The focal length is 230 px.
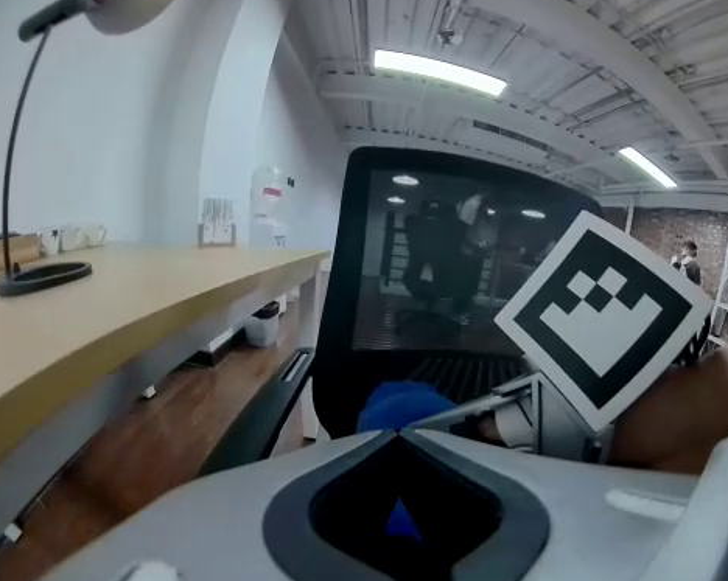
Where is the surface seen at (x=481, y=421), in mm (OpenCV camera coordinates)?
(63, 70, 104)

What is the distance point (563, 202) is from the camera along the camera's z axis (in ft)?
1.093

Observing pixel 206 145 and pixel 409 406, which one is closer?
pixel 409 406

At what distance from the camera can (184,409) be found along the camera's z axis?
0.901 m

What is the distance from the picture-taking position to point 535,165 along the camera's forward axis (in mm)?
3598

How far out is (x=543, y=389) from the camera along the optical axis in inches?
2.93

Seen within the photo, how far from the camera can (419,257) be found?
332 mm

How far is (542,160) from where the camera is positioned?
3367mm

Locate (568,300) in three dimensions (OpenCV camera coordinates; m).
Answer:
(0.078, 0.002, 0.070)

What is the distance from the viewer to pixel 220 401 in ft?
3.305

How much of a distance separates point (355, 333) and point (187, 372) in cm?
139.5

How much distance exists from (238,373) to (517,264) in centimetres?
145.2

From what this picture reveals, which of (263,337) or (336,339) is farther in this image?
(263,337)

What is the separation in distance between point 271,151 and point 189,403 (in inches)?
88.87

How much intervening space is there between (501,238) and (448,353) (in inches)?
7.90

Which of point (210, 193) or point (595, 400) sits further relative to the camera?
point (210, 193)

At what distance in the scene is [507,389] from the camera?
0.090 meters
